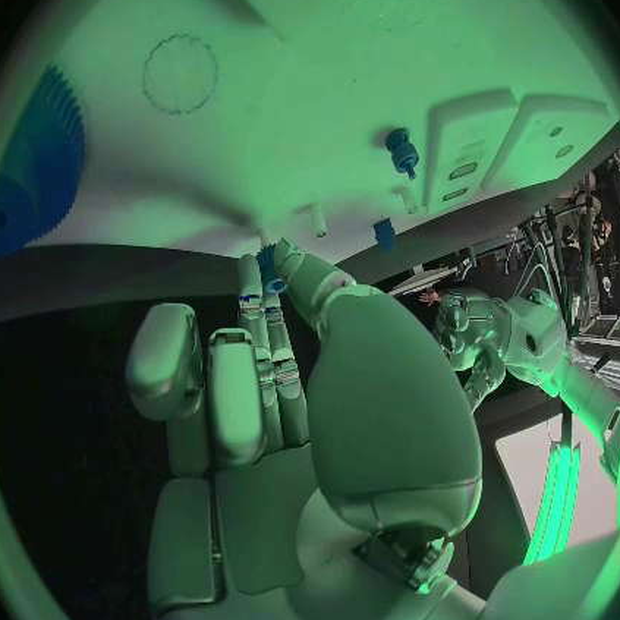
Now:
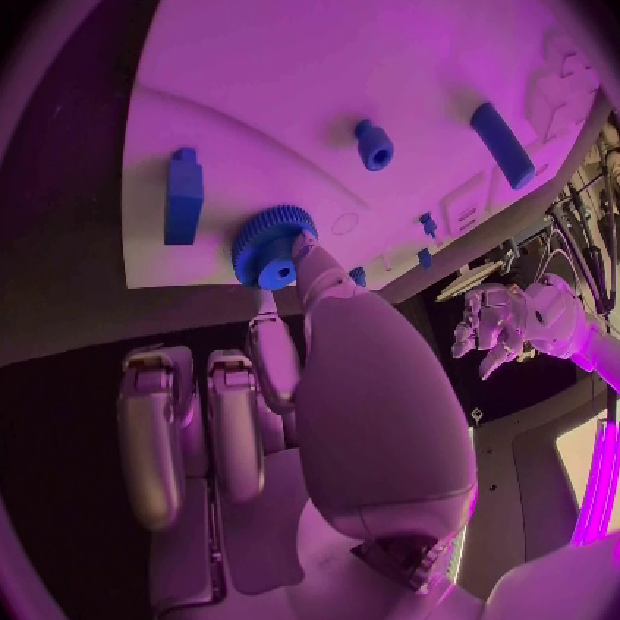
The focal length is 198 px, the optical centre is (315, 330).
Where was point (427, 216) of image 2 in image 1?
[403, 135]
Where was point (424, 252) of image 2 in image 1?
[384, 225]
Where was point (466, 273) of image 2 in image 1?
[420, 274]
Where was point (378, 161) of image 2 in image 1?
moved
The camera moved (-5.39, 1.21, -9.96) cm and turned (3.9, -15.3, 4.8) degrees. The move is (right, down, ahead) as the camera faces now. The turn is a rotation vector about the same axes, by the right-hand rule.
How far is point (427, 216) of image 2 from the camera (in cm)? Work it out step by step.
Match in image 1: (403, 135)
Lens distortion: too large to triangulate
Estimated depth ≈ 16.9 cm
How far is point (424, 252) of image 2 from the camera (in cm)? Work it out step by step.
Match in image 1: (384, 225)
Lens distortion: too large to triangulate
Estimated depth ≈ 26.0 cm
